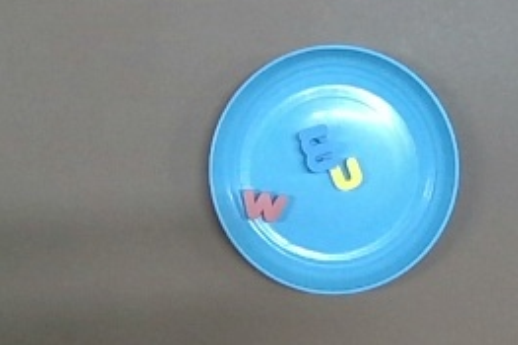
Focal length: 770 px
Question: Would the blue plate make it through a 0.3 m-wide passage?
Answer: Yes.

Question: How far is the blue plate from me, looking through this camera?
Answer: Approx. 0.618 m.

